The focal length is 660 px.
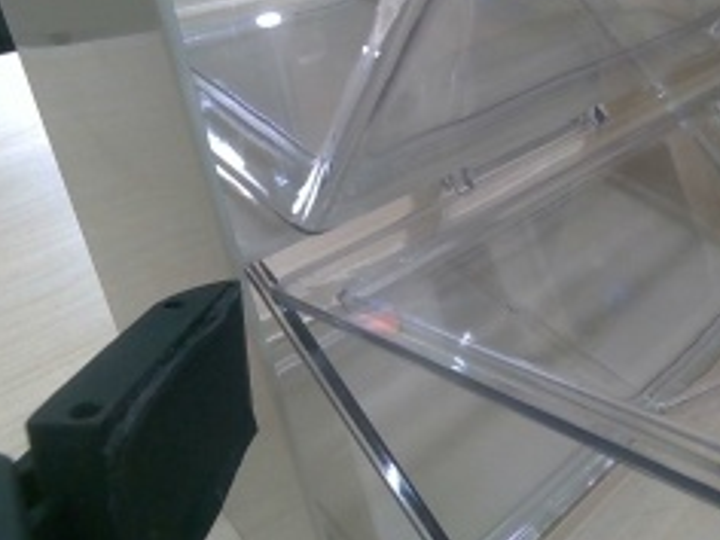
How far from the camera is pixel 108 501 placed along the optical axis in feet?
0.22

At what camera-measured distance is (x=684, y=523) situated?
20.0 cm

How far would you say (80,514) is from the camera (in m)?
0.07

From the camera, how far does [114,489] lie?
0.07m

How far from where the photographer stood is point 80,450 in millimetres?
65

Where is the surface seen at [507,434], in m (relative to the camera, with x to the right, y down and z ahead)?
(0.052, 0.058, 0.226)

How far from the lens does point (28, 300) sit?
28.1cm

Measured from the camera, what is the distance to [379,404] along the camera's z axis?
0.24m

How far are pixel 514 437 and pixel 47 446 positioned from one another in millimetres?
184

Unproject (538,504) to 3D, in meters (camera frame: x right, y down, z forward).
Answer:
(0.057, 0.075, 0.206)

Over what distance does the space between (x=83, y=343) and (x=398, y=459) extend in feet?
0.42

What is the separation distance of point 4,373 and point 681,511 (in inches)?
9.43

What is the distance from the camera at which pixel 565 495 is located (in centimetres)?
20.9

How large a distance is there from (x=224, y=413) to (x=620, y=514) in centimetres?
16.4

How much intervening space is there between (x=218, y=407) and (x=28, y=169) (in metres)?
0.31

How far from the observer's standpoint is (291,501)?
0.464 ft

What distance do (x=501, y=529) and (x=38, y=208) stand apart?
25.5 centimetres

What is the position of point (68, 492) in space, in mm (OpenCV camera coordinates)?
(-28, 22, 67)
